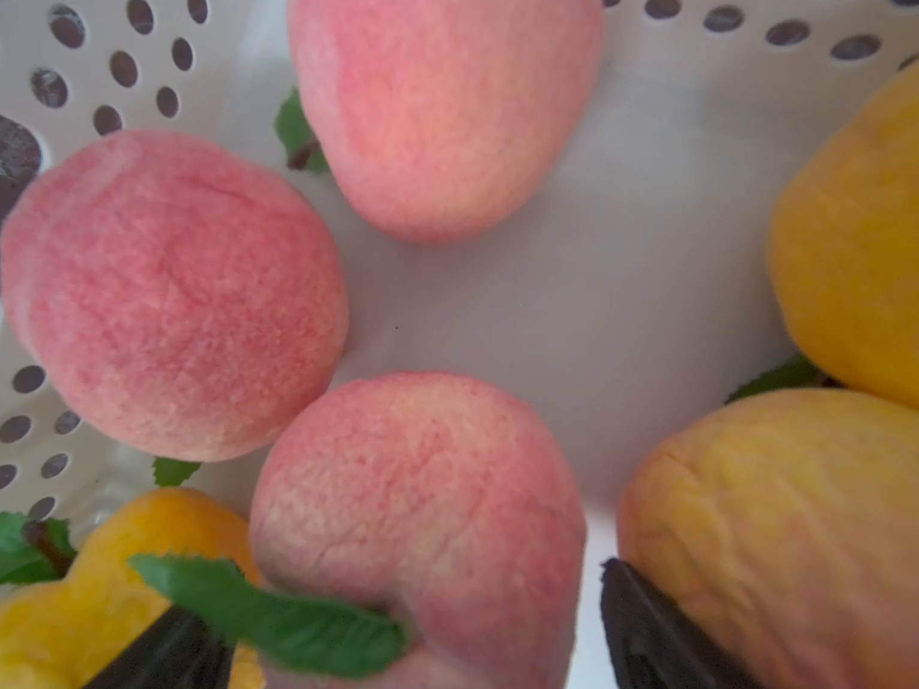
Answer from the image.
**If rows were numbered upward starting from the bottom edge, which of the yellow fruit at (890, 221) or the pink peach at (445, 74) would be in a higher-numbered row?**
The pink peach.

**In image coordinates where x increases rightward, what sign, positive or negative, does the horizontal displacement from the pink peach to the yellow fruit at (890, 221) have?**
Positive.

**Moving sideways, through which edge could the yellow fruit at (890, 221) leave the frame only after the longer trip: left or right?**
Left.

